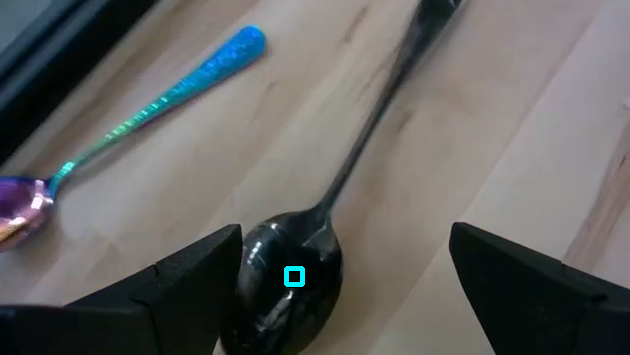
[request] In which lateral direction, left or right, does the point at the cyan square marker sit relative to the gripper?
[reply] left
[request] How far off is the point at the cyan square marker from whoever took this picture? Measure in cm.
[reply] 12.0 cm
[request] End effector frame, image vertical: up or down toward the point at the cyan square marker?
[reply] down
